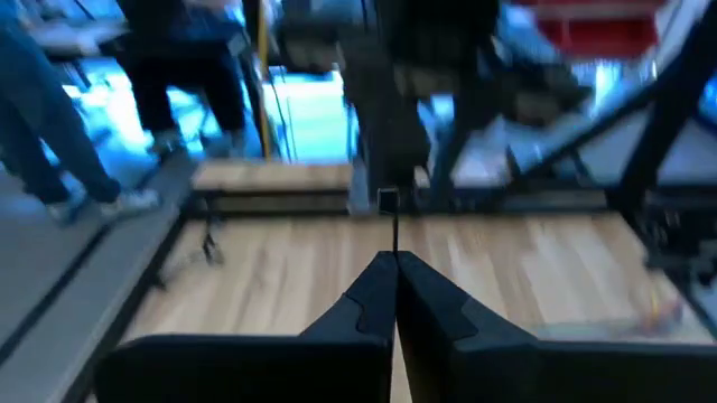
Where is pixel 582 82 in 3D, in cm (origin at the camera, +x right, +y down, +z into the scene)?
(12.2, -6.8, 19.9)

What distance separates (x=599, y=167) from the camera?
2.053 ft

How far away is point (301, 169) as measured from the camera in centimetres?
72.3

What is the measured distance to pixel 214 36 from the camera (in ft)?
5.162

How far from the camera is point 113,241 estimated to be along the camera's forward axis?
176.3cm

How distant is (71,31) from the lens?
181.9 cm

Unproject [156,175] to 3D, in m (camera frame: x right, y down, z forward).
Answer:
(-1.244, -0.181, 2.184)

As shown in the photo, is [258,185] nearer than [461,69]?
No

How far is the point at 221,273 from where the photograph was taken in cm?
53.6

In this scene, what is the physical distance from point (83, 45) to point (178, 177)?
2.565 ft

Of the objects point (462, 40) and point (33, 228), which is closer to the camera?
point (462, 40)

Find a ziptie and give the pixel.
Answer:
[394, 233]

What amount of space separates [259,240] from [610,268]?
51.8 centimetres

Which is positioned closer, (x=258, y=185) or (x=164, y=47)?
(x=258, y=185)

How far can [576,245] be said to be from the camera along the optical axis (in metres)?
0.533

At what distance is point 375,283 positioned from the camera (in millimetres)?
80

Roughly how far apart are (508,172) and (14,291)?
2026mm

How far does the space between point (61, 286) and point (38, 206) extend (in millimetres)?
762
